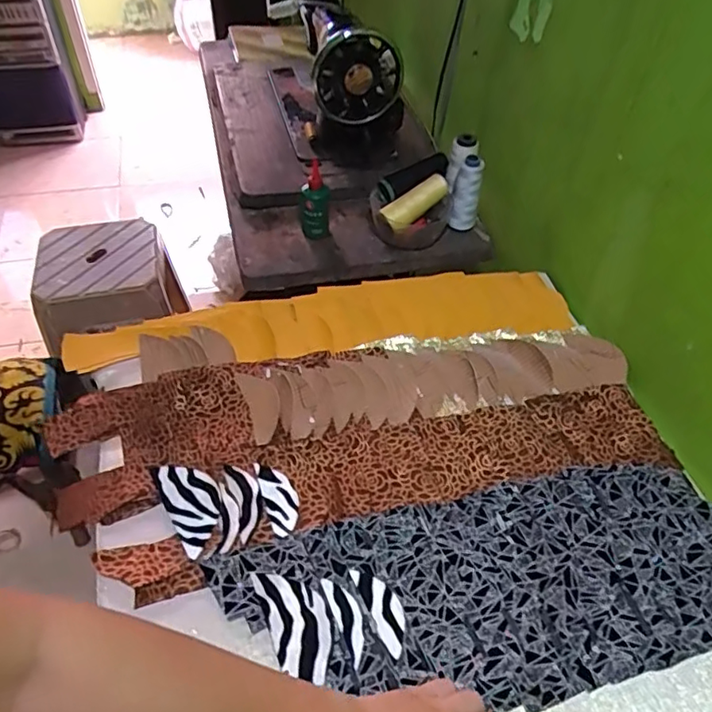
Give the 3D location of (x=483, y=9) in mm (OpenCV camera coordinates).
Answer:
(210, -571, 944)

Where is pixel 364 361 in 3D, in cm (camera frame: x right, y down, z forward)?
(1.0, 0.6, 69.1)

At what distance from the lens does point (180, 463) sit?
1.944ft

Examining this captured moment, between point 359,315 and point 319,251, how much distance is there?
145 mm

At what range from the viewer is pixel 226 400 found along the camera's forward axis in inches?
25.70

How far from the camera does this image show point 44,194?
2303 mm

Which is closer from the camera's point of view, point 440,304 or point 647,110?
point 647,110

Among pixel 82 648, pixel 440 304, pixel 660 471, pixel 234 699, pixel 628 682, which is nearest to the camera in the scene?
pixel 82 648

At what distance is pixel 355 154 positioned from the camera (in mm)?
1007

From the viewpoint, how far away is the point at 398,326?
0.790 meters

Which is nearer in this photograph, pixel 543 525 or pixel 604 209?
pixel 543 525

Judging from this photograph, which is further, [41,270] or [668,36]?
[41,270]

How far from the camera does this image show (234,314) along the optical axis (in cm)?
72.6

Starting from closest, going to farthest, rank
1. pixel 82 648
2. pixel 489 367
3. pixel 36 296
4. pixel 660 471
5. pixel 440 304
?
pixel 82 648, pixel 660 471, pixel 489 367, pixel 440 304, pixel 36 296

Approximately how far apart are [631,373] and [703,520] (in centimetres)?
18.8

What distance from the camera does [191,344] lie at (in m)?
0.692

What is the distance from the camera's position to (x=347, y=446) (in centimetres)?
61.9

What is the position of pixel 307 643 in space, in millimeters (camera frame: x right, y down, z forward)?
(-41, 242, 482)

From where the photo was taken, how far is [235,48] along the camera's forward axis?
53.58 inches

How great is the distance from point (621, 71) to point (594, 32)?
81 millimetres

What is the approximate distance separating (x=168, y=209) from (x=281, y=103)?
1.258m

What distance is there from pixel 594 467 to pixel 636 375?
0.151 meters

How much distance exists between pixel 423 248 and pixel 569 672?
0.594 meters
